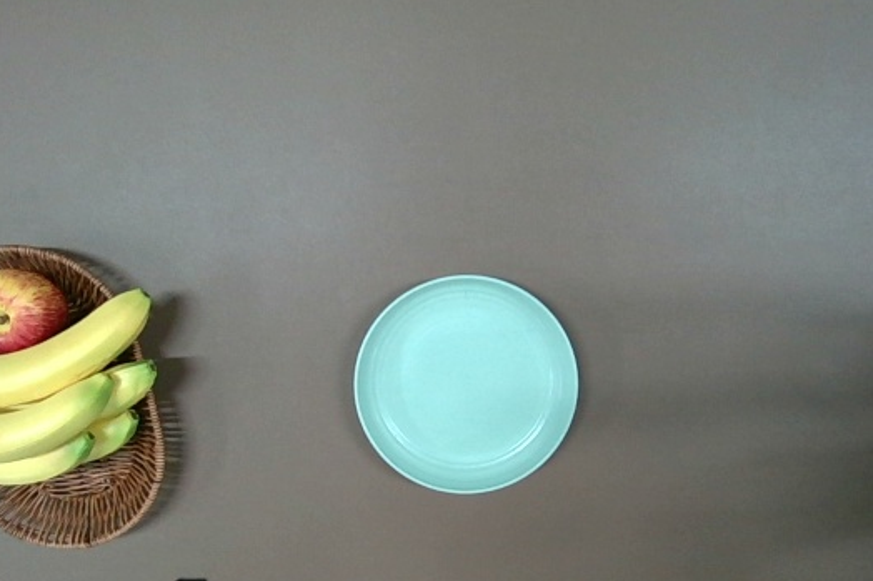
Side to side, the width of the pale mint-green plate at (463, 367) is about 0.198 m.
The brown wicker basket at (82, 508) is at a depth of 0.611 m.
